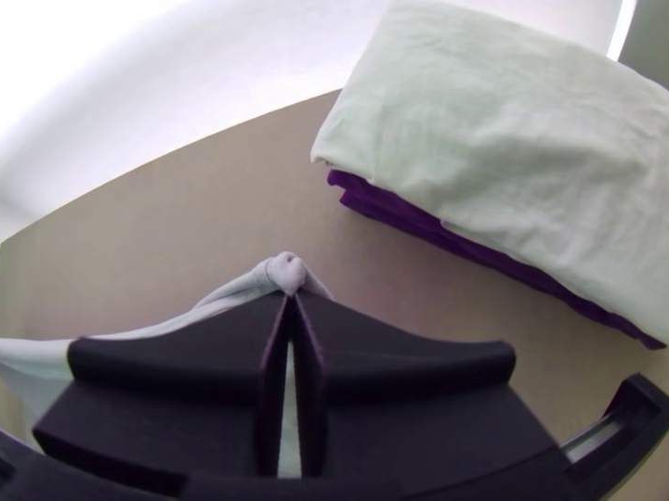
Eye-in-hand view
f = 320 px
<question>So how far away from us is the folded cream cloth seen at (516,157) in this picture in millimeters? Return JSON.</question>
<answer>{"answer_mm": 153}</answer>
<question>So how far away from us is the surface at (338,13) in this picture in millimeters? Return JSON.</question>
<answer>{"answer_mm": 287}</answer>
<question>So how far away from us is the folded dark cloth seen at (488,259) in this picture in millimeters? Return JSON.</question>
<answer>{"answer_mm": 212}</answer>
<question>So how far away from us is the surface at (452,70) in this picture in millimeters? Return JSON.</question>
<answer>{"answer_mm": 167}</answer>
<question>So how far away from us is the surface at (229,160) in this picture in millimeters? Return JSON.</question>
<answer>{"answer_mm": 326}</answer>
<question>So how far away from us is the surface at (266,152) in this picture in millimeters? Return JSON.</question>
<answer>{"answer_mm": 317}</answer>
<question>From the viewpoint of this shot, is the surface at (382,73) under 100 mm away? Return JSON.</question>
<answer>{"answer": false}</answer>
